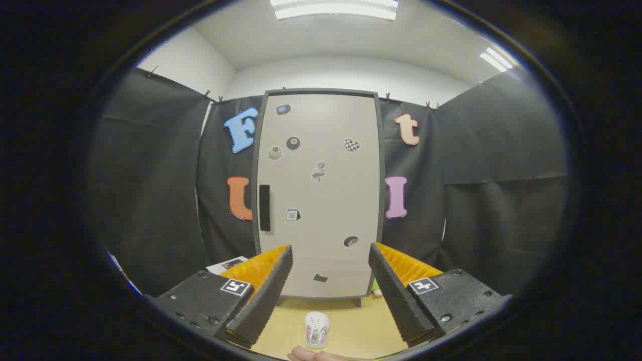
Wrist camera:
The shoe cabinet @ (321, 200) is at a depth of 40.7 centimeters.
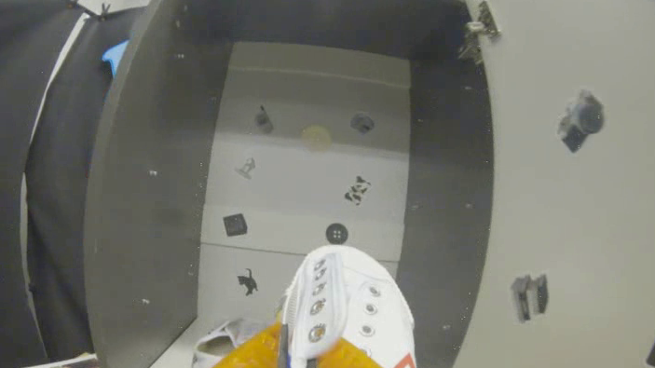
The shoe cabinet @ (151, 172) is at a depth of 27.4 centimeters.
